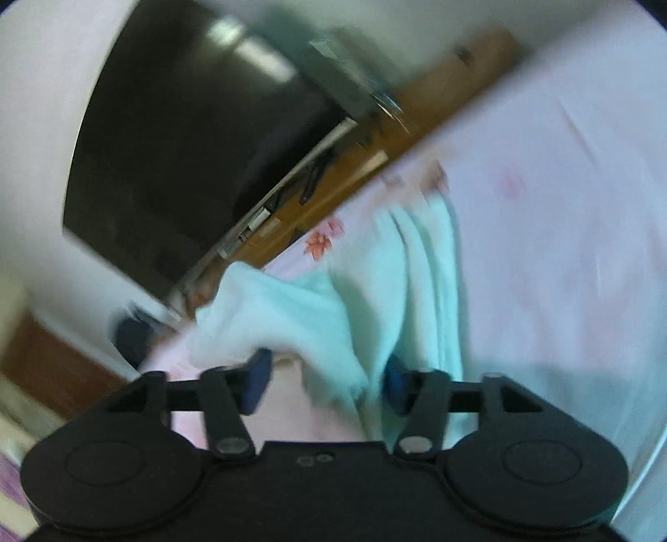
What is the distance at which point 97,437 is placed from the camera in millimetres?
48

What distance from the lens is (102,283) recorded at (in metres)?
1.827

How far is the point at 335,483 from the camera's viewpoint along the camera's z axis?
4.8cm

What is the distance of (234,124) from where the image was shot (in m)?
0.725

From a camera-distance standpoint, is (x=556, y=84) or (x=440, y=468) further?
(x=556, y=84)

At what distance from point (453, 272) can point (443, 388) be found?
0.358 feet

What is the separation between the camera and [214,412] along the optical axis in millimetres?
71

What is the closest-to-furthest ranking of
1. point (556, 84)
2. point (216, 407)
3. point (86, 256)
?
point (216, 407)
point (556, 84)
point (86, 256)

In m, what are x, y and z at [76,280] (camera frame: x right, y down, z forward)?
(-1.964, -0.063, 1.836)

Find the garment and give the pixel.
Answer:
(329,325)

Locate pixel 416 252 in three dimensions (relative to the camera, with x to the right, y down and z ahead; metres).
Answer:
(0.055, -0.023, 0.195)

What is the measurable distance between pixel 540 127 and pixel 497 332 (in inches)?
6.90

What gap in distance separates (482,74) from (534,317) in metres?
0.598

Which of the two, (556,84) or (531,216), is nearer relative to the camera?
(531,216)

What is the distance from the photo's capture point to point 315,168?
0.819m

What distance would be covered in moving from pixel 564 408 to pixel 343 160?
29.60 inches

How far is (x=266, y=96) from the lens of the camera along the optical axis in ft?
2.181

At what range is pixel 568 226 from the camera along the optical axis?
0.437 ft
